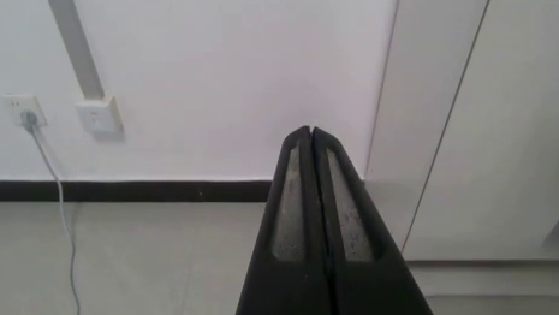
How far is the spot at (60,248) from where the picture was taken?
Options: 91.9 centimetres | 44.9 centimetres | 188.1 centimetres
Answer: 91.9 centimetres
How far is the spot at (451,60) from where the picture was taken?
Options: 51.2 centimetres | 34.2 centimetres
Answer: 51.2 centimetres
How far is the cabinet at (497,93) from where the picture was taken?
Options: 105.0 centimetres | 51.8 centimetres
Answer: 51.8 centimetres
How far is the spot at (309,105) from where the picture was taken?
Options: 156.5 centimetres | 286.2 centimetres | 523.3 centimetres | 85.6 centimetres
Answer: 85.6 centimetres
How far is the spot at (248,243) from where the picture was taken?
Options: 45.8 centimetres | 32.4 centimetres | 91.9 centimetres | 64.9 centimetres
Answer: 91.9 centimetres
